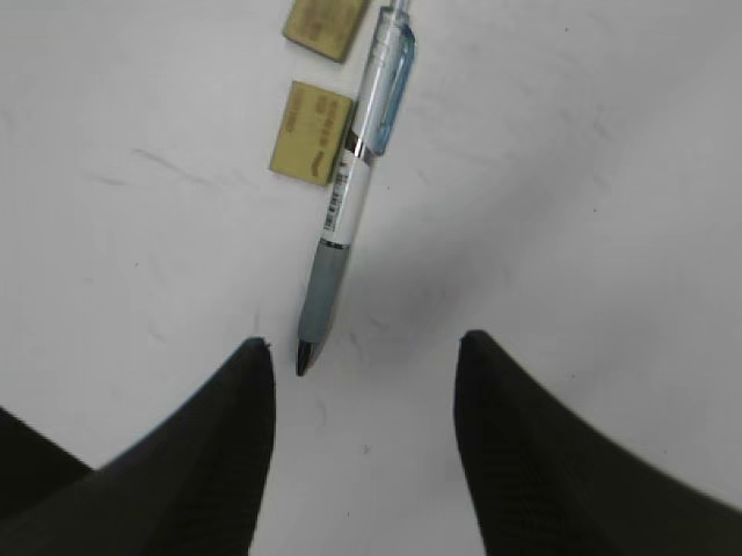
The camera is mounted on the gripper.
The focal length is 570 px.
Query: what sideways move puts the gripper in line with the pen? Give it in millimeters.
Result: Roughly 10 millimeters right for the pen.
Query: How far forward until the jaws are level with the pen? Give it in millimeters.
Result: 102 millimeters along the approach axis.
